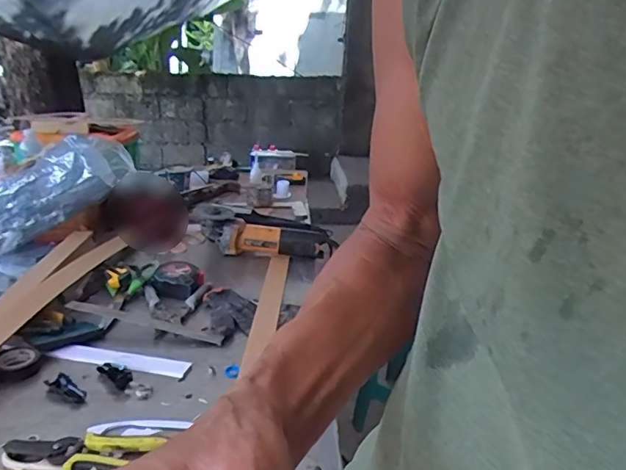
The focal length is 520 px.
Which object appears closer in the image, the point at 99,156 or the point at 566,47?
the point at 566,47

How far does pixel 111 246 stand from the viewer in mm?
1037

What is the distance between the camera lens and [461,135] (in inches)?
9.84

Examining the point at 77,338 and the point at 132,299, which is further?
the point at 132,299

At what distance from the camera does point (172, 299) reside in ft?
2.934

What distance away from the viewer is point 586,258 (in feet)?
0.632

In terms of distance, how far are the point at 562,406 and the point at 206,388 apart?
542 millimetres

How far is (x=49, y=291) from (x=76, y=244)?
21.8 cm

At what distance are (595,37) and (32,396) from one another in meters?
0.685

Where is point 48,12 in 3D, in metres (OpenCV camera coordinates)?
(-1.178, -0.989, 2.271)

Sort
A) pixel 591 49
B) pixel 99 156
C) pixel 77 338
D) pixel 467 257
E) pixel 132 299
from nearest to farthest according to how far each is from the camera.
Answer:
1. pixel 591 49
2. pixel 467 257
3. pixel 77 338
4. pixel 132 299
5. pixel 99 156

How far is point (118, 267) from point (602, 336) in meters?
0.855

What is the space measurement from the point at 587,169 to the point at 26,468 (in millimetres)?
554

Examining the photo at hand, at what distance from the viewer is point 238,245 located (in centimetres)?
111.5

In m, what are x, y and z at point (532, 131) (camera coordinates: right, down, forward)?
(0.084, -0.039, 0.205)

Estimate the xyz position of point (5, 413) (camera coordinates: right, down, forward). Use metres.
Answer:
(-0.364, 0.212, 0.598)

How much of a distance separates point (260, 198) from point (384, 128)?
1.082m

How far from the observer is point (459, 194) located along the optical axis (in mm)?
258

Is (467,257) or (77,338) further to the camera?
(77,338)

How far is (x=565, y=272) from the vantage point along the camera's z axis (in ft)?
0.649

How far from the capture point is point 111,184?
1085 mm

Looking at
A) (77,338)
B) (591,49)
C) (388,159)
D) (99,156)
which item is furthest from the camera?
(99,156)

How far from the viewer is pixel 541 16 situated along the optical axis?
203 millimetres
